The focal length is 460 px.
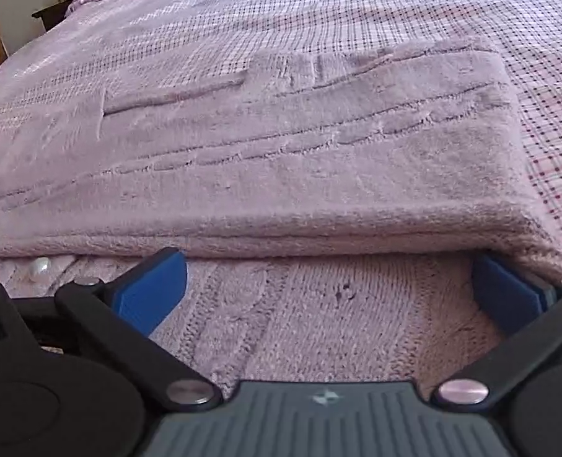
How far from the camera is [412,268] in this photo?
0.154m

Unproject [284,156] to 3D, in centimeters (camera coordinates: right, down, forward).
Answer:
(0.1, -3.5, 22.7)

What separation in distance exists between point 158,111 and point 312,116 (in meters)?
0.138

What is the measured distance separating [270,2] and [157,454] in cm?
58.7

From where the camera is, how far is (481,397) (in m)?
0.057

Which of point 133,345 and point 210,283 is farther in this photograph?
point 210,283

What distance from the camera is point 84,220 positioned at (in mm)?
225

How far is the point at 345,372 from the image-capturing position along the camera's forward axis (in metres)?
0.131

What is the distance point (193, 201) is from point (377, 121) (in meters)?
0.100

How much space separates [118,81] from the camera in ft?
1.465

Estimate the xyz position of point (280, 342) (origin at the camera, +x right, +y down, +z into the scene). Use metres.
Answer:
(-0.001, 0.037, 0.145)

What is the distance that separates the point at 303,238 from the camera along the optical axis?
17.3cm

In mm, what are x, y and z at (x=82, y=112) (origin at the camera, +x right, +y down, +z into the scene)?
(-178, -95, 375)

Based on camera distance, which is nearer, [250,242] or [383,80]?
[250,242]

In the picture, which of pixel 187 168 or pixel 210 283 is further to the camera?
pixel 187 168

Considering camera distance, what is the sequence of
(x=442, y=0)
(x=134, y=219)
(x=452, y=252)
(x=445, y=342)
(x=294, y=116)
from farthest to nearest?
(x=442, y=0)
(x=294, y=116)
(x=134, y=219)
(x=452, y=252)
(x=445, y=342)

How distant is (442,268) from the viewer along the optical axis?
14.9 cm

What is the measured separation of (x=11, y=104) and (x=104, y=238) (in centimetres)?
44.7

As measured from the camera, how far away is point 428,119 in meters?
0.211

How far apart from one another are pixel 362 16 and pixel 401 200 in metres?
0.297

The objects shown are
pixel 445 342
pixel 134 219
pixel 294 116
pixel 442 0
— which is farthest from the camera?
pixel 442 0

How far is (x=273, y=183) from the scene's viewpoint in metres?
0.210

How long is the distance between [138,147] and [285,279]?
0.556ft
